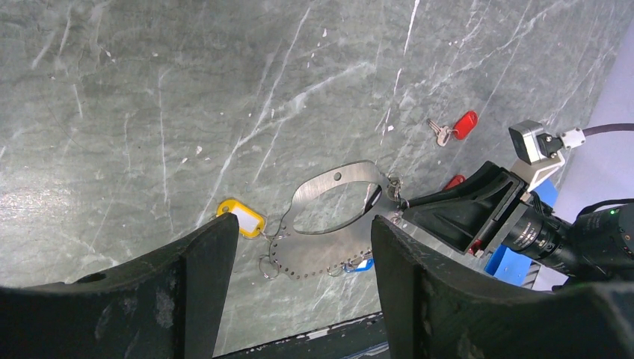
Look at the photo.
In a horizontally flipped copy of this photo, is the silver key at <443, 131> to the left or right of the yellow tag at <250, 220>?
left
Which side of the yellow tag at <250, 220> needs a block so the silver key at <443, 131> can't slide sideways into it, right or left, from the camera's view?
right
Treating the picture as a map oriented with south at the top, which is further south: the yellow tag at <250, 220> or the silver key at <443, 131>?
the silver key
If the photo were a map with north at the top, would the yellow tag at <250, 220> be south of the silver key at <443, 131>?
yes
